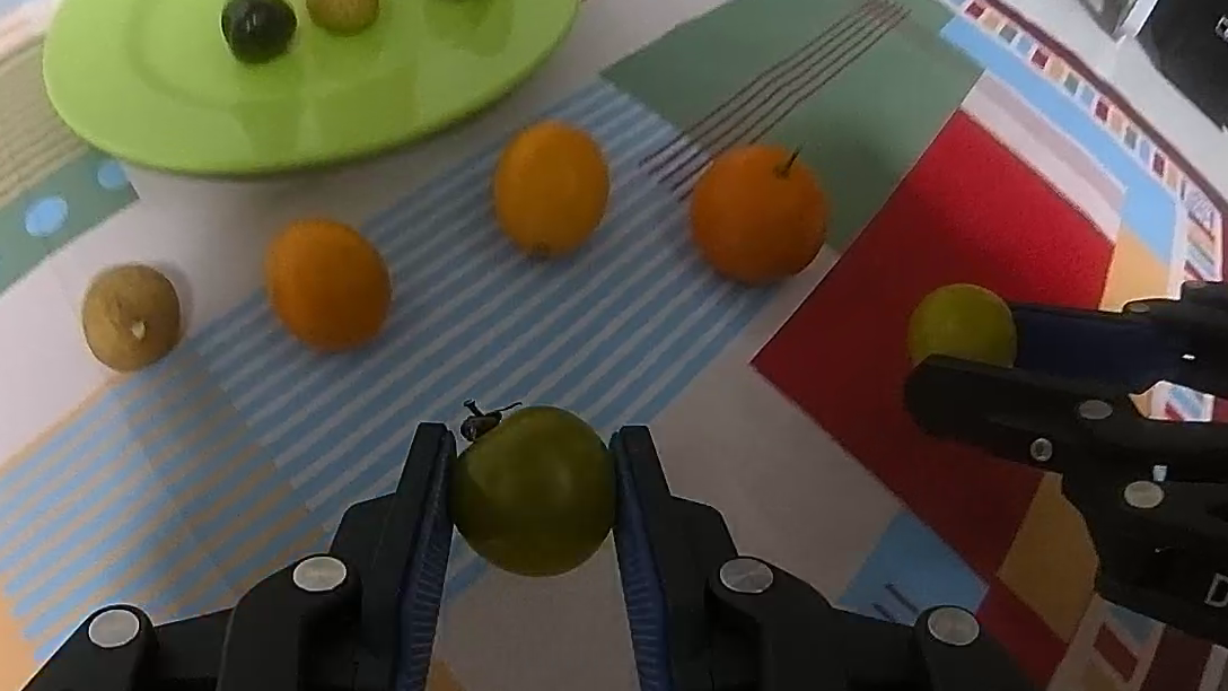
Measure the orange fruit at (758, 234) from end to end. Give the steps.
Actual size ≈ 3.8 cm
Endpoints: (758, 146), (758, 283)
Size in the image = 283 − 146 = 137 px
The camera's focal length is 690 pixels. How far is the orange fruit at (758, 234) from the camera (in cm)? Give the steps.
Depth = focal length × actual size / size in the image = 690 × 3.8 / 137 = 19.1 cm
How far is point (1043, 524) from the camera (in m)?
0.159
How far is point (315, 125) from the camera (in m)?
0.205
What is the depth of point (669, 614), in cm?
7.4
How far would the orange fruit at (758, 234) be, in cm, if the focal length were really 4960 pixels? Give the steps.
Depth = focal length × actual size / size in the image = 4960 × 3.8 / 137 = 137.6 cm
